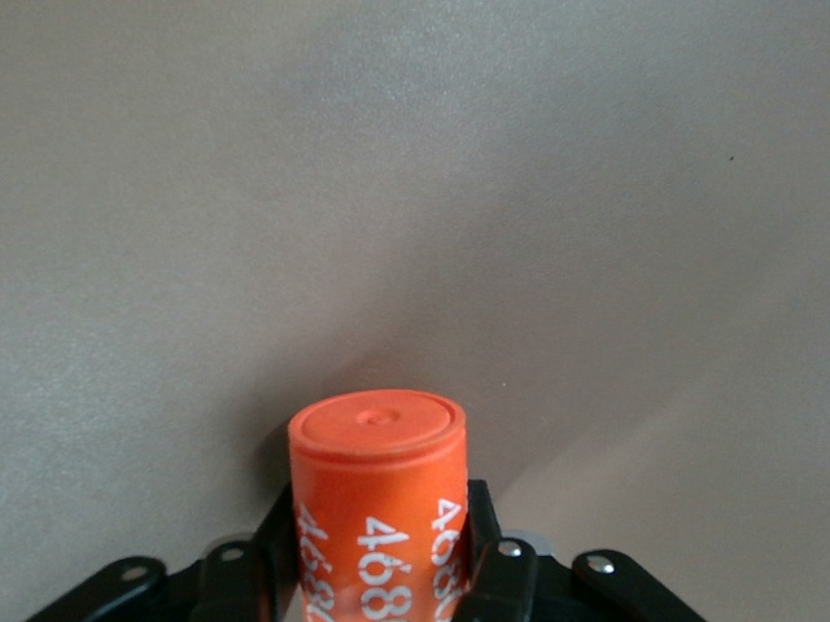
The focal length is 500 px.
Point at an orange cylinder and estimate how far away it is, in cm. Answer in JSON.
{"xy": [379, 456], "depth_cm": 11.3}
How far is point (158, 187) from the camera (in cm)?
13.1
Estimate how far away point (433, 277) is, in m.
0.150
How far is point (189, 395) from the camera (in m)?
0.140
